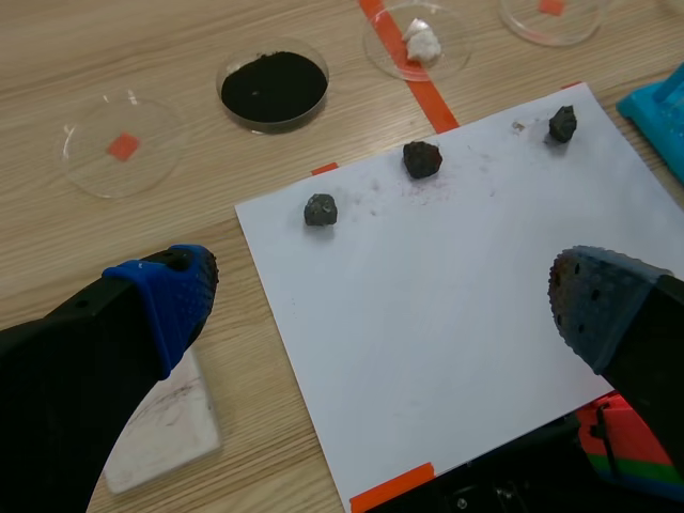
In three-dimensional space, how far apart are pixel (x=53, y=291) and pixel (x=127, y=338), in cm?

That's roughly 24.7 cm.

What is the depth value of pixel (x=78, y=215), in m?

Its depth is about 0.296 m.

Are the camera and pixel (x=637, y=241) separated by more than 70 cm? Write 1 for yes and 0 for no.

0

